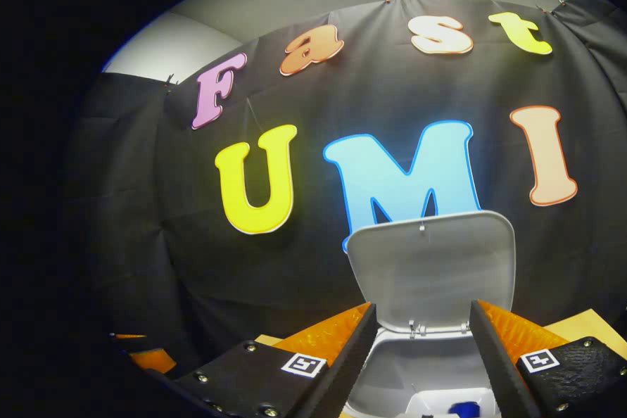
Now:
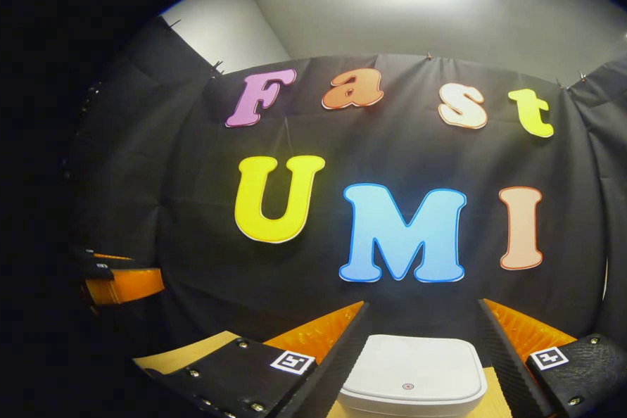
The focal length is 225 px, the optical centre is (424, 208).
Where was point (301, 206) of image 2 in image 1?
[284, 183]
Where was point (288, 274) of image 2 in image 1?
[294, 260]
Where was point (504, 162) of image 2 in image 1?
[507, 83]
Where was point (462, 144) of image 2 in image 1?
[451, 71]
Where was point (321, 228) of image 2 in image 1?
[312, 201]
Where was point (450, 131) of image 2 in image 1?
[433, 60]
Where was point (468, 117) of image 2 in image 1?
[449, 43]
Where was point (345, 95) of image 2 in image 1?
[303, 56]
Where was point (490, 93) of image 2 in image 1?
[468, 19]
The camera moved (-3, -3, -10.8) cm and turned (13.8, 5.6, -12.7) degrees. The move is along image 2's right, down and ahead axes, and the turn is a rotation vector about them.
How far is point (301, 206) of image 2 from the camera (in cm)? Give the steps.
In image 1: (284, 183)
Lens distortion: too large to triangulate
Depth ≈ 53.8 cm
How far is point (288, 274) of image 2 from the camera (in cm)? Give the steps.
In image 1: (294, 260)
Lens distortion: too large to triangulate
Depth ≈ 50.2 cm
